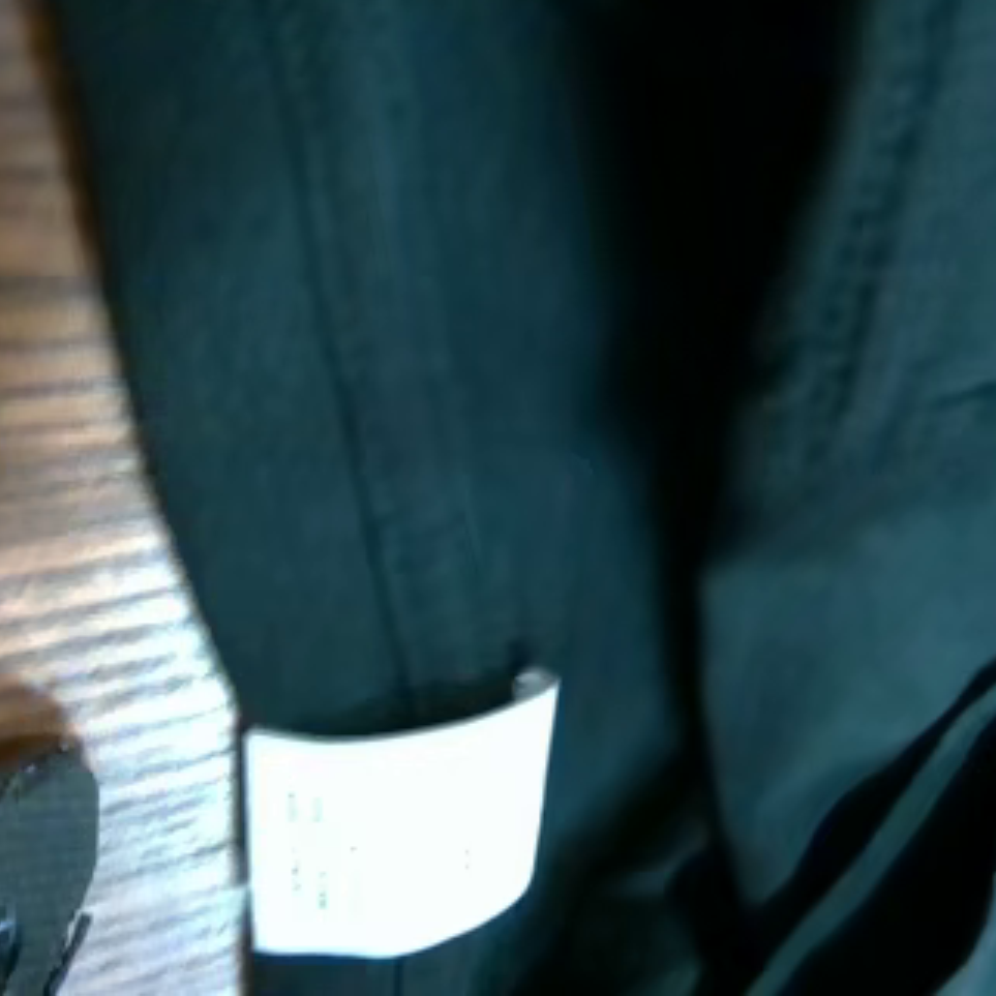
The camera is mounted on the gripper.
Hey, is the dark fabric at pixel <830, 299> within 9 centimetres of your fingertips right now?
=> Yes
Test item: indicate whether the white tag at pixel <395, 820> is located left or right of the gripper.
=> Left, as far as I can tell.
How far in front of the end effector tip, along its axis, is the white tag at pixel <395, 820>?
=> 0.3 inches along the approach axis.
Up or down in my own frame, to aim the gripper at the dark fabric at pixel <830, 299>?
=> Shift up.
